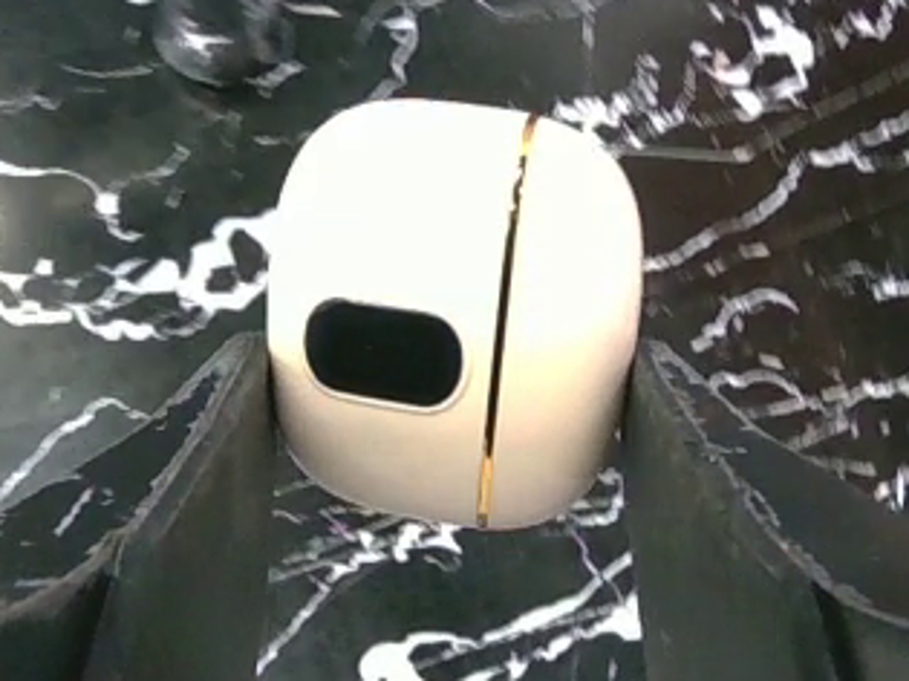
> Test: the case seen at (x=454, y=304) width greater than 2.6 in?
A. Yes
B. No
B
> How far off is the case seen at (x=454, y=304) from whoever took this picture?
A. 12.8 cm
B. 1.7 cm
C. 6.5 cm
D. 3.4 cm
A
